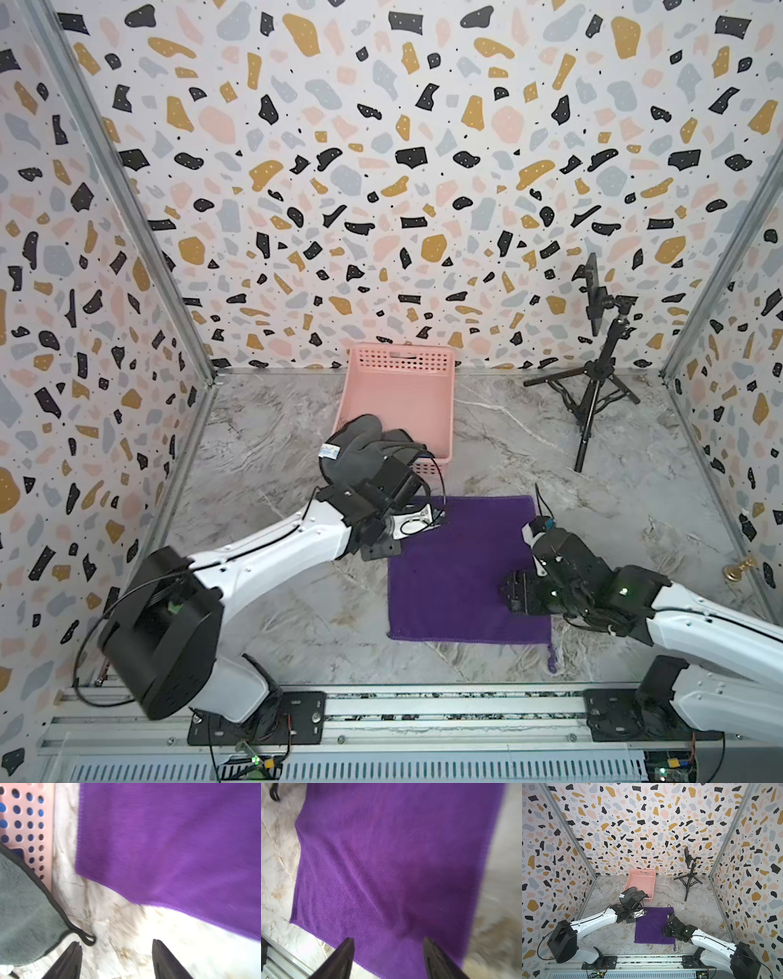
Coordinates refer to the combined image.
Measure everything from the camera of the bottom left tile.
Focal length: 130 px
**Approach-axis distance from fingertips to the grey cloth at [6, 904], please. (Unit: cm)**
5.1 cm

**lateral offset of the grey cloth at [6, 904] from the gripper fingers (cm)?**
left 12.4 cm

